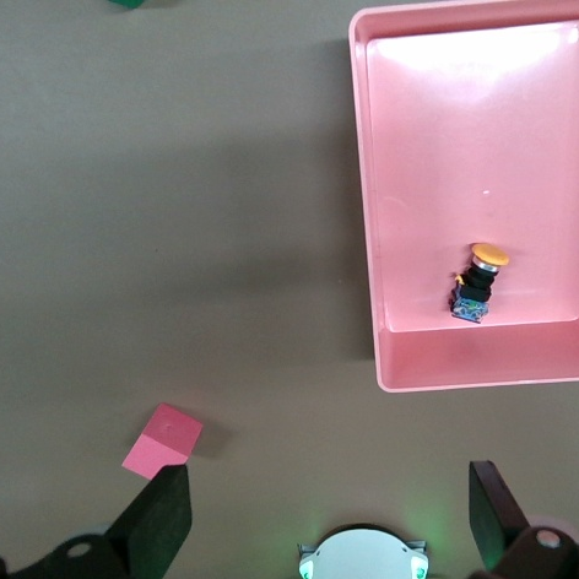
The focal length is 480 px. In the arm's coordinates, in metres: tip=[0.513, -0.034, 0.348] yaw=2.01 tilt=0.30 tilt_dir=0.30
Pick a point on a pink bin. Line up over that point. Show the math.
Pink bin: pixel (518, 119)
Spot straight below the gripper: (361, 214)
Offset right in the image ≈ 0.149 m
Offset up in the image ≈ 0.092 m
Image right, in the arm's axes = (cos(yaw), sin(yaw)) = (cos(2.01), sin(2.01)) = (-0.425, 0.905)
Image up, in the arm's axes = (-sin(yaw), cos(yaw)) = (-0.905, -0.425)
Move = offset right × image right + offset up × image up = 0.149 × (-0.425, 0.905) + 0.092 × (-0.905, -0.425) = (-0.147, 0.096) m
New position = tip + move = (0.513, -0.034) + (-0.147, 0.096) = (0.366, 0.062) m
Distance to move = √((-0.147)² + 0.096²) = 0.176 m
Lined up already (within 0.02 m)? 0.176 ≥ 0.02, so no
